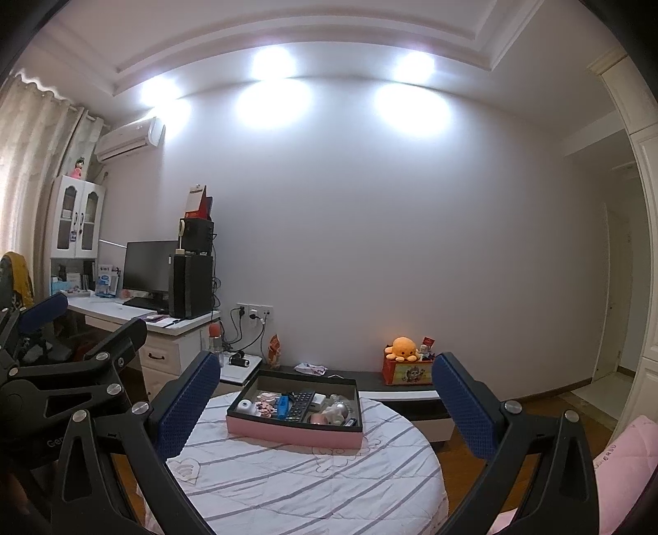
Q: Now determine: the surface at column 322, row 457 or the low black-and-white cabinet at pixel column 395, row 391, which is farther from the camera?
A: the low black-and-white cabinet at pixel column 395, row 391
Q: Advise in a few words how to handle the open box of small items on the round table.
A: keep it level, support both sides
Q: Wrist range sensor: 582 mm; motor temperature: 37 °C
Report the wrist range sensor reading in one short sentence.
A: The wrist range sensor reads 582 mm.
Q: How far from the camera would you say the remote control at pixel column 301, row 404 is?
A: 1.8 feet
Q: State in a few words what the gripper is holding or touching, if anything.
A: nothing
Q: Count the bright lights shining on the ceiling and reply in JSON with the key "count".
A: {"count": 3}
